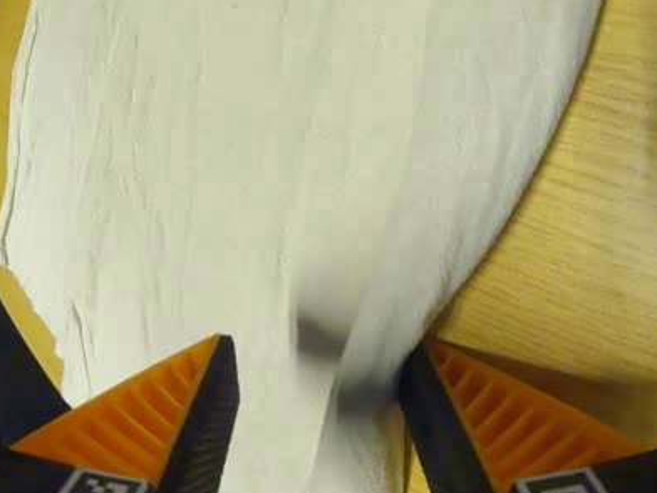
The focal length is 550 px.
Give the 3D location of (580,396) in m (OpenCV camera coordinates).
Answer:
(0.059, 0.044, 0.115)

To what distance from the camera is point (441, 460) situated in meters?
0.106

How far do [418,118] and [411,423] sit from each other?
3.51 inches

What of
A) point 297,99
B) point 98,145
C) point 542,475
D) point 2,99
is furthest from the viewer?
point 2,99

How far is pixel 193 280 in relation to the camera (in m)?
0.200

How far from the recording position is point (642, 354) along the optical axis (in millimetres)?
104

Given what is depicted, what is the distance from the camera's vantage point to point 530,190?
0.117 metres

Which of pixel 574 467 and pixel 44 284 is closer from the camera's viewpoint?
pixel 574 467

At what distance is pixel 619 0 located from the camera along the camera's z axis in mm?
93

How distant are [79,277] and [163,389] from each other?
0.187m

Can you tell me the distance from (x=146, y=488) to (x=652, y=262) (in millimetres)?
106

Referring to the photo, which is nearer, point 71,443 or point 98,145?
point 71,443

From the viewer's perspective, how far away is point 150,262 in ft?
0.724

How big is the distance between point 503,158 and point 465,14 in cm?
4.1

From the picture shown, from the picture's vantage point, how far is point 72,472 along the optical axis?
0.076 meters

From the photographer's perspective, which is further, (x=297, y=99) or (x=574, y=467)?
(x=297, y=99)

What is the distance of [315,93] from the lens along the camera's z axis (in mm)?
149

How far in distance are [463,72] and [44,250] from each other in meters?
0.299

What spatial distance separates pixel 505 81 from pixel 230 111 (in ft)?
0.324

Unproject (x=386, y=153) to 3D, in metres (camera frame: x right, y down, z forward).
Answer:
(0.015, -0.027, 0.136)

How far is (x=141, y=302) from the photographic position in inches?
9.04

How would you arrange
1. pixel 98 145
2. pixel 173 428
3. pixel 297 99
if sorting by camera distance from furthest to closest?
1. pixel 98 145
2. pixel 297 99
3. pixel 173 428

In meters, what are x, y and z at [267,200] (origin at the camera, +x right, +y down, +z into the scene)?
(-0.019, -0.016, 0.167)
